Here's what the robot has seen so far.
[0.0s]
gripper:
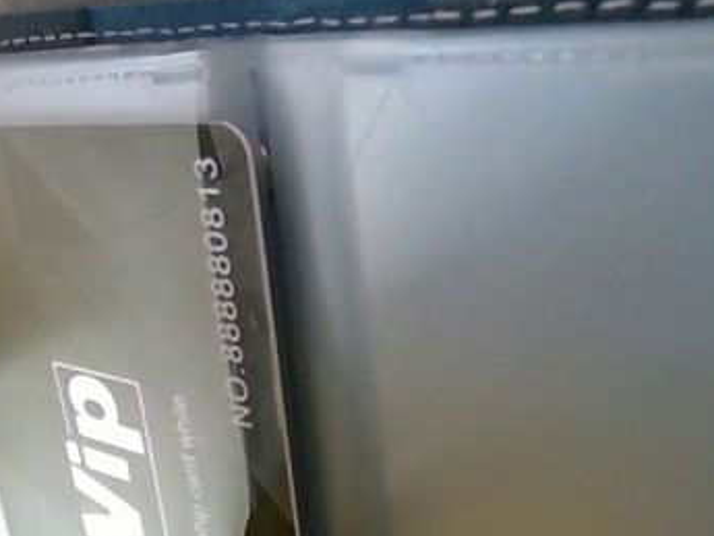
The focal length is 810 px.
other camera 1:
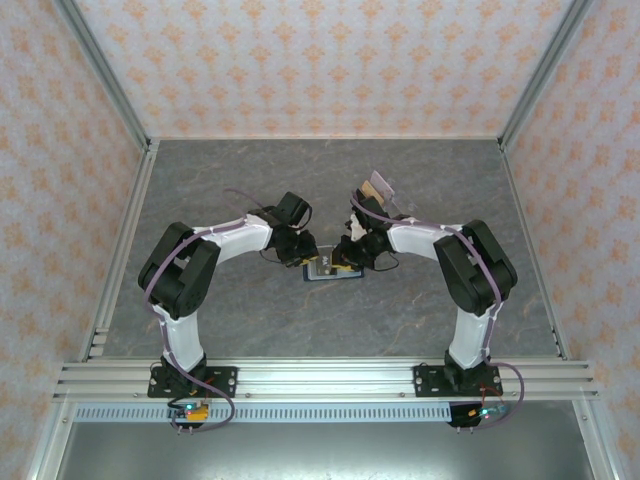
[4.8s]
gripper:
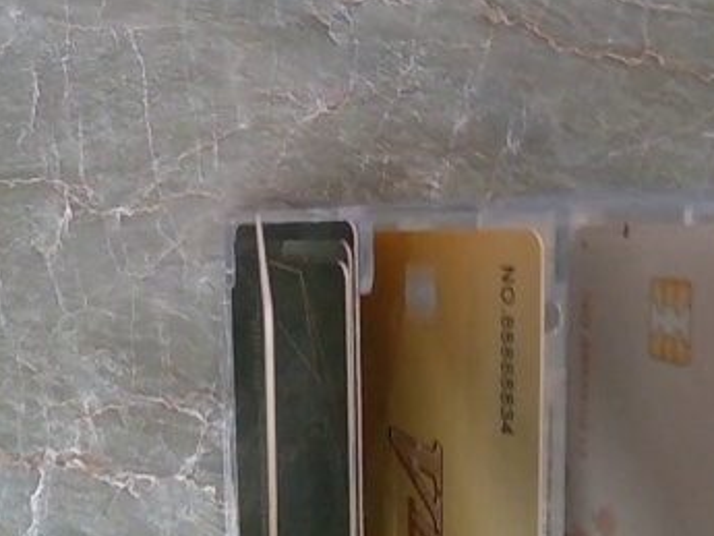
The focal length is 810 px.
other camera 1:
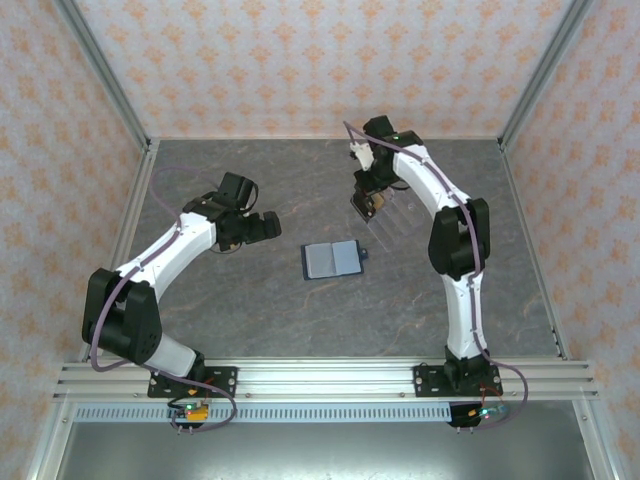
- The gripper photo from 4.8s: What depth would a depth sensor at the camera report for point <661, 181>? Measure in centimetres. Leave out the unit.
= 18.6
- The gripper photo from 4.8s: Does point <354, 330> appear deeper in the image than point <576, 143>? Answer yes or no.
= no
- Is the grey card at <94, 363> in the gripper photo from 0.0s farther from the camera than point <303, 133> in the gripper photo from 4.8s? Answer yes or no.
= no
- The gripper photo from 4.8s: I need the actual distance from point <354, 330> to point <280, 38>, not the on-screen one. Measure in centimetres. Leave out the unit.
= 7.7
